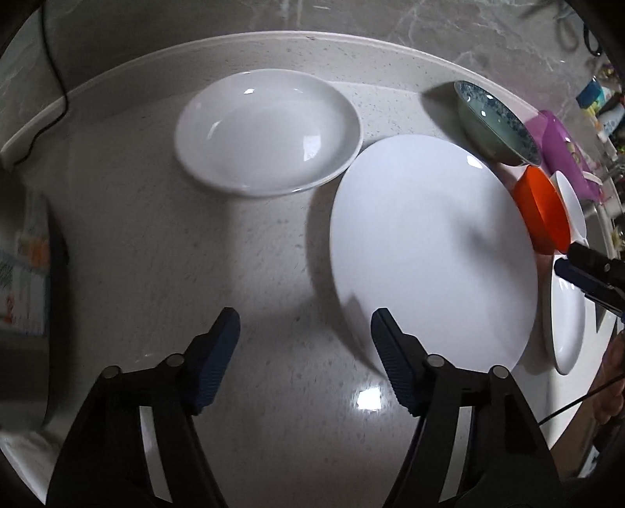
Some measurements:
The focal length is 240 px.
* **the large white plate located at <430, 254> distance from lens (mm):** 151
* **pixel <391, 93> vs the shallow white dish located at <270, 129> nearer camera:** shallow white dish located at <270, 129>
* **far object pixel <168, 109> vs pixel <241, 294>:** pixel <168, 109>
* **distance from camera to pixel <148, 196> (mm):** 135
